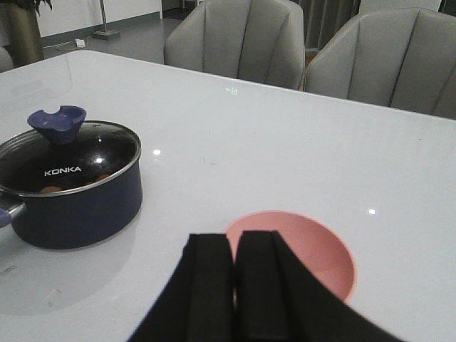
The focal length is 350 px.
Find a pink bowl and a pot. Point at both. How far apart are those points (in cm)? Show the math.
Pink bowl: pixel (320, 249), depth ≈ 37.2 cm
Pot: pixel (70, 183), depth ≈ 37.2 cm
Gap across the image ≈ 27.3 cm
Depth gap = 37.2 - 37.2 = 0.0 cm
Straight-line distance = √(gap across the image² + depth gap²) = √(27.3² + 0.0²) = 27.3 cm
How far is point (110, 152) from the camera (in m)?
0.422
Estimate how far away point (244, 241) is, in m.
0.105
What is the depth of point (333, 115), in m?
0.756
